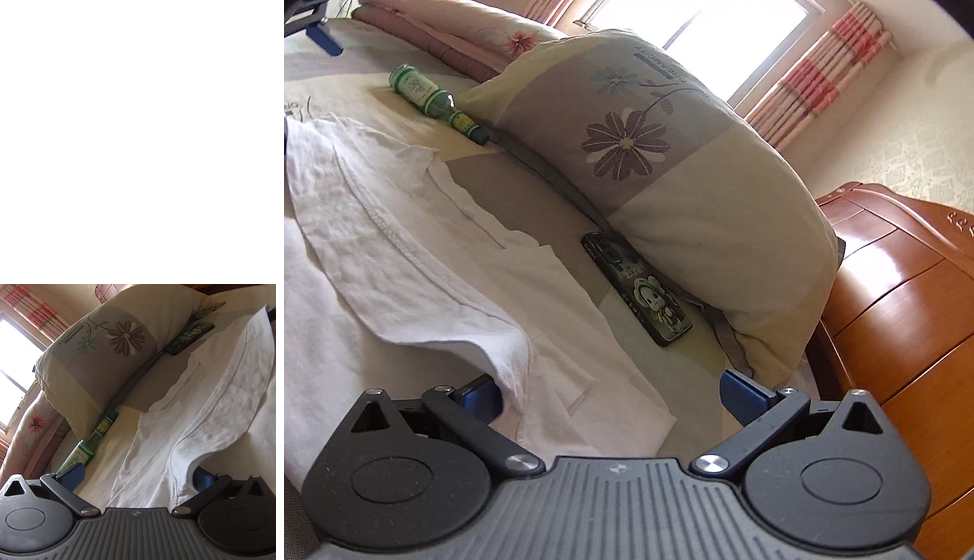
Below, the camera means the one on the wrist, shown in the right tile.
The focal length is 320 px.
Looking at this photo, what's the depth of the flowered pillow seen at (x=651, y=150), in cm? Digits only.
37
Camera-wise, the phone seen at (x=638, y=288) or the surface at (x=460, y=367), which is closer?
surface at (x=460, y=367)
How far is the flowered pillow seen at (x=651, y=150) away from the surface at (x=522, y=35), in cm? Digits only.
49
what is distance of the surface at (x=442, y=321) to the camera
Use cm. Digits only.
15
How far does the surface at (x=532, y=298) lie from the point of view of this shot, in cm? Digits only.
25
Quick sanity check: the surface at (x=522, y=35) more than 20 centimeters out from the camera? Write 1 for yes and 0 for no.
1
